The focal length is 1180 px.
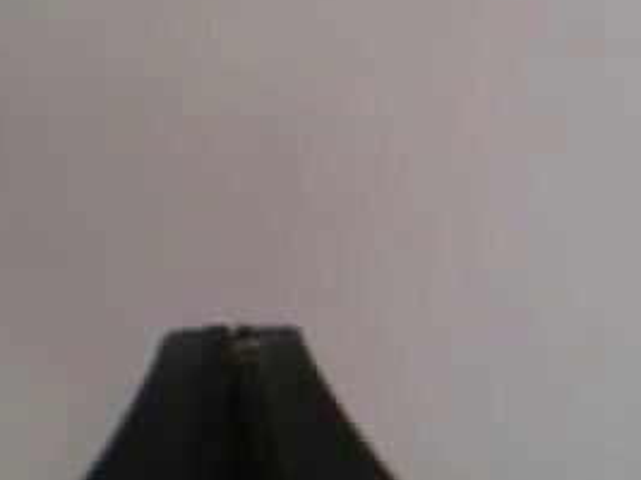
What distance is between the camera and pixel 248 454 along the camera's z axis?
3.84 inches

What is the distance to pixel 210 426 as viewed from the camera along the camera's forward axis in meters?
0.10

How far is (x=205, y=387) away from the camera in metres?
0.10

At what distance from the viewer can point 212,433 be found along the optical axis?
96 mm
